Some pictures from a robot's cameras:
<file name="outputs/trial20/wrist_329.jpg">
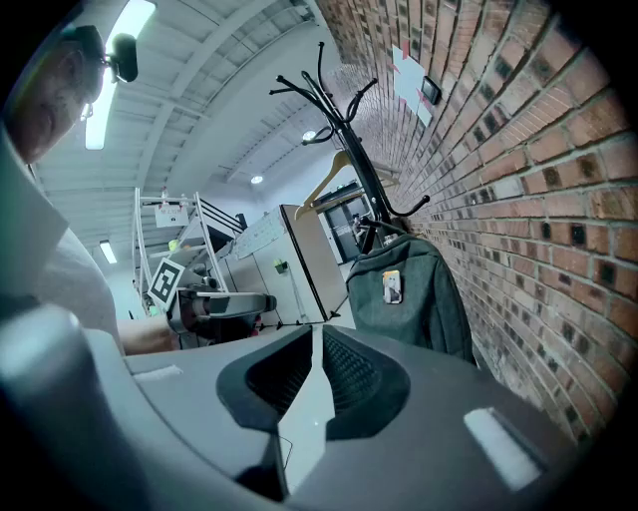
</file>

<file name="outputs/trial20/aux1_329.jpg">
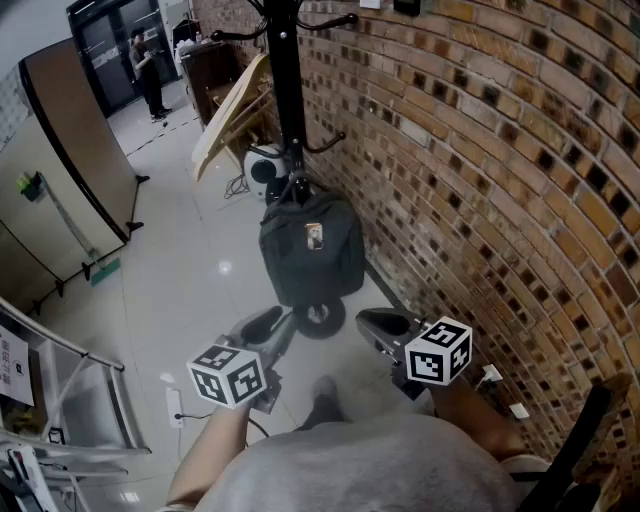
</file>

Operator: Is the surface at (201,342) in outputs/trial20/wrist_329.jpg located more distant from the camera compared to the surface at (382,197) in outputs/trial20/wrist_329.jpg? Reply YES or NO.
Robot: NO
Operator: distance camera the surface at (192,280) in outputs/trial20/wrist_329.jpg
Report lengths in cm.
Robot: Seen from the camera, the surface at (192,280) in outputs/trial20/wrist_329.jpg lies at a depth of 20.2 cm.
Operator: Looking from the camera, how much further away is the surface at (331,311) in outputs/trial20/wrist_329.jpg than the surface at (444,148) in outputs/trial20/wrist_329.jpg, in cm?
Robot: The difference in camera distance, the surface at (331,311) in outputs/trial20/wrist_329.jpg minus the surface at (444,148) in outputs/trial20/wrist_329.jpg, is 184.9 cm.
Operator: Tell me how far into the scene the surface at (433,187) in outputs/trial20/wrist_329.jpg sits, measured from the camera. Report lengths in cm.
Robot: The photo places the surface at (433,187) in outputs/trial20/wrist_329.jpg at a depth of 76.8 cm.
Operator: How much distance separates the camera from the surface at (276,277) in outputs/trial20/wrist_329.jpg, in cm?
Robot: The surface at (276,277) in outputs/trial20/wrist_329.jpg appears at a camera distance of 237.1 cm.
